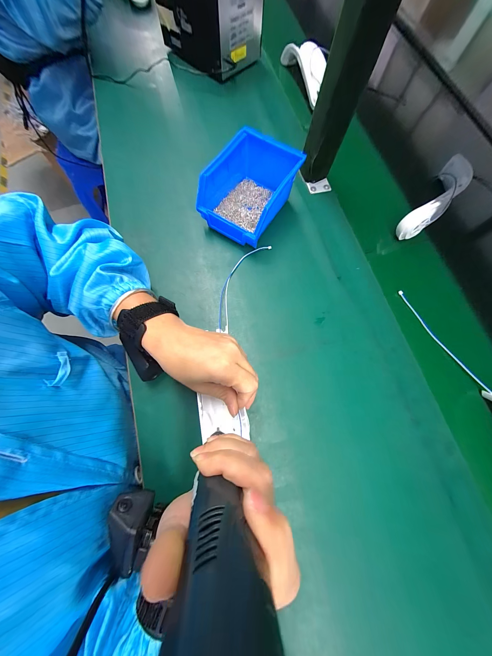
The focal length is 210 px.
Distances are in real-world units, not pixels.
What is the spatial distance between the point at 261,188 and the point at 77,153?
0.73 m

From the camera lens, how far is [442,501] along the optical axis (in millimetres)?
253

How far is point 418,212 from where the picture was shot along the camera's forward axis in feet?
1.11

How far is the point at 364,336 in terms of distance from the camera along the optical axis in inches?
11.92

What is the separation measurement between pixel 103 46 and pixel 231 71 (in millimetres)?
282

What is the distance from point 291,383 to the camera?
28.9 centimetres

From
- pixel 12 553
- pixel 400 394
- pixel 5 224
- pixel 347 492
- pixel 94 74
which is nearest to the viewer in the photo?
pixel 12 553

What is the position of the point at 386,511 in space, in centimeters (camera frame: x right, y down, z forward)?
(16.3, 21.4, 24.7)

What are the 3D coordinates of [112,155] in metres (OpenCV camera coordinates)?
(-0.265, -0.343, 0.421)

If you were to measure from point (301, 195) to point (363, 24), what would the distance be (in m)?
0.18

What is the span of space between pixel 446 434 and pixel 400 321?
0.509 feet

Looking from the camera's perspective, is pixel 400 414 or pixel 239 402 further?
pixel 400 414

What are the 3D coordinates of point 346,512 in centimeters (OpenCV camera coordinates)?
(11.8, 21.6, 24.8)

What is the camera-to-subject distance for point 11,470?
14.7cm

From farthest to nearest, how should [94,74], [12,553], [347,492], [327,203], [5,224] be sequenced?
[94,74] → [327,203] → [347,492] → [5,224] → [12,553]

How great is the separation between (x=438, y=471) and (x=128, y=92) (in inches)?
32.72

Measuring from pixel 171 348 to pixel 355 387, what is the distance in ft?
0.79

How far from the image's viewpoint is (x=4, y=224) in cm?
19.7

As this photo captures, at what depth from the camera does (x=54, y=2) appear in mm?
364

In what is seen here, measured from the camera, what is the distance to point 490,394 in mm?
291

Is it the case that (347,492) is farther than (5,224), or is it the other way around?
(347,492)

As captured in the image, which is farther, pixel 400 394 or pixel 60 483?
pixel 400 394

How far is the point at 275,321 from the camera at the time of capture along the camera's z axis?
31.1 centimetres
